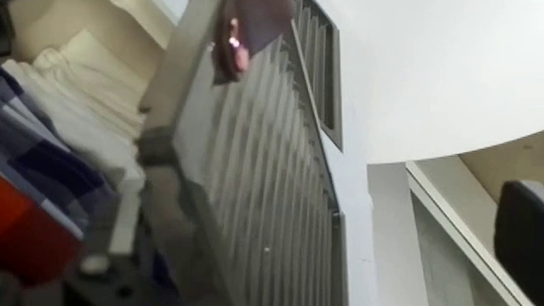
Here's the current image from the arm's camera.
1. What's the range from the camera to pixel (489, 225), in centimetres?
about 164 cm
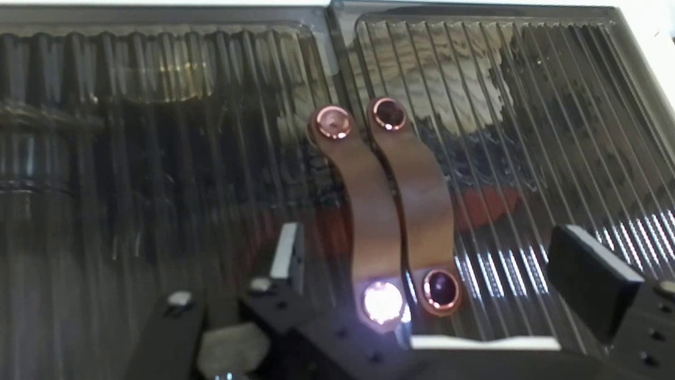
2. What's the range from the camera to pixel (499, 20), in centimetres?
about 26 cm
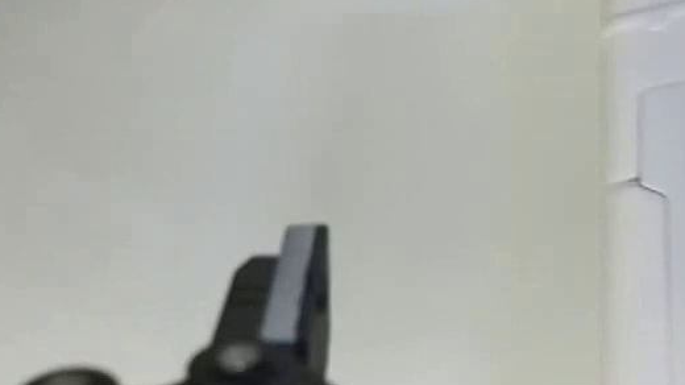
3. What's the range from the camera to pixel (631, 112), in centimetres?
about 30 cm
